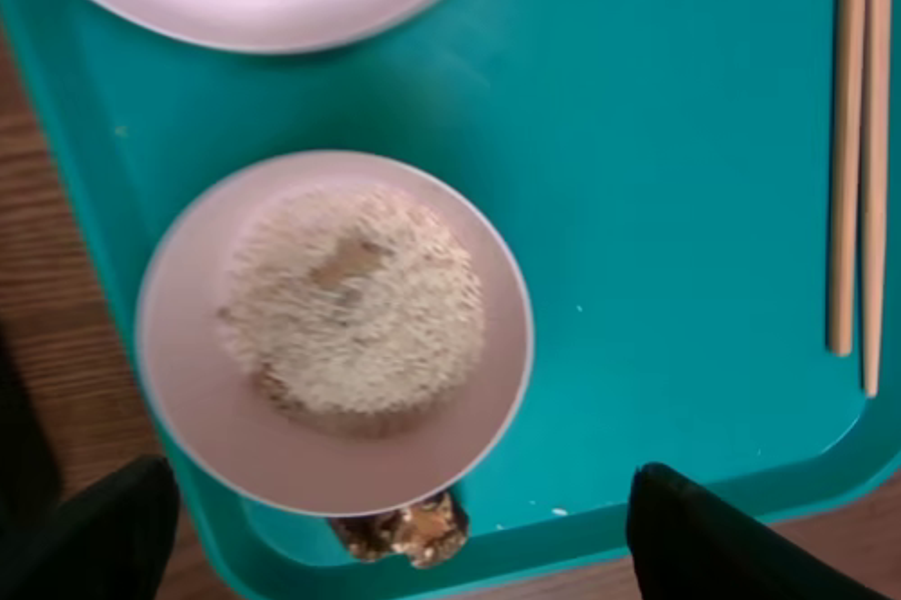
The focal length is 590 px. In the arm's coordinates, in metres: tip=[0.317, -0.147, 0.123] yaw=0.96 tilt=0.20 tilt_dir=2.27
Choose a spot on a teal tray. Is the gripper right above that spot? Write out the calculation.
Teal tray: at (606, 89)
Spot straight below the gripper: (386, 291)
Offset right in the picture ≈ 0.077 m
Offset up in the picture ≈ 0.069 m
Picture right, in the arm's axes = (cos(yaw), sin(yaw)) = (cos(0.96), sin(0.96)) = (0.574, 0.819)
Picture up, in the arm's axes = (-sin(yaw), cos(yaw)) = (-0.819, 0.574)
Move = offset right × picture right + offset up × picture up = 0.077 × (0.574, 0.819) + 0.069 × (-0.819, 0.574) = (-0.012, 0.103) m
Goal = tip + move = (0.317, -0.147) + (-0.012, 0.103) = (0.305, -0.044) m
Distance to move = √((-0.012)² + 0.103²) = 0.104 m
Lined up (within 0.02 m)? 0.104 ≥ 0.02, so no
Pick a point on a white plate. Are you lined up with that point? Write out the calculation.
White plate: at (233, 0)
Spot straight below the gripper: (386, 291)
Offset right in the picture ≈ -0.050 m
Offset up in the picture ≈ 0.094 m
Picture right, in the arm's axes = (cos(yaw), sin(yaw)) = (cos(0.96), sin(0.96)) = (0.574, 0.819)
Picture up, in the arm's axes = (-sin(yaw), cos(yaw)) = (-0.819, 0.574)
Move = offset right × picture right + offset up × picture up = -0.050 × (0.574, 0.819) + 0.094 × (-0.819, 0.574) = (-0.106, 0.013) m
Goal = tip + move = (0.317, -0.147) + (-0.106, 0.013) = (0.211, -0.134) m
Distance to move = √((-0.106)² + 0.013²) = 0.107 m
Lined up (within 0.02 m)? 0.107 ≥ 0.02, so no
